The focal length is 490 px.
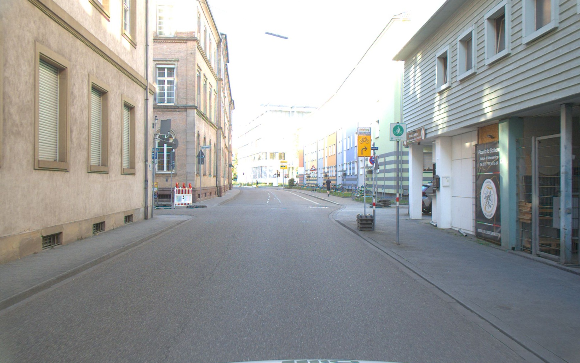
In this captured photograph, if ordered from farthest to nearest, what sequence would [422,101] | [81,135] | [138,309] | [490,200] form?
[422,101]
[490,200]
[81,135]
[138,309]

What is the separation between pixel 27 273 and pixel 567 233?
1160cm

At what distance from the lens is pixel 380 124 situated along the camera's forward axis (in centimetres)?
3854

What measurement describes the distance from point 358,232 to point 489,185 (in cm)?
398

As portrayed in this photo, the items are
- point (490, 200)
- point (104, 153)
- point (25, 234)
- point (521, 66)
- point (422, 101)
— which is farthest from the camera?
point (422, 101)

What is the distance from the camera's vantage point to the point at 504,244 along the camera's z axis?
1216 centimetres

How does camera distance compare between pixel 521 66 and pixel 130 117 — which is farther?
pixel 130 117

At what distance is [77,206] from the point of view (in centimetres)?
1164

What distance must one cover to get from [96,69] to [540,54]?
10.7 m

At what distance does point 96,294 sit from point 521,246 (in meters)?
9.35

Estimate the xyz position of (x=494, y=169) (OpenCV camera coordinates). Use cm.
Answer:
(521, -21, 1273)

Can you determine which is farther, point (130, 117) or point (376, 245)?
point (130, 117)

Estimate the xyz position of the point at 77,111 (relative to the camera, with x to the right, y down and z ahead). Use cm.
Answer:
(-518, -152, 1160)

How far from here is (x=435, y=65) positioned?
16363mm

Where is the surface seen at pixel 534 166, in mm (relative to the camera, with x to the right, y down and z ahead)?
(5484, -264, 11160)

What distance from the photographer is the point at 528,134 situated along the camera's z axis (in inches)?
455

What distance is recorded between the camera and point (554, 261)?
10.3 meters

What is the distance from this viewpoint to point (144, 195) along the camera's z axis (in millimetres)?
18101

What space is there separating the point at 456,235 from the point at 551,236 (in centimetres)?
338

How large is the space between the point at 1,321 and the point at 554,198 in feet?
33.2

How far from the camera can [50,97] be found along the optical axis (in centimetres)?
1060

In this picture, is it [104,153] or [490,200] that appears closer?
[490,200]

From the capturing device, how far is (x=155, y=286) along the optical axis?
7.81 meters
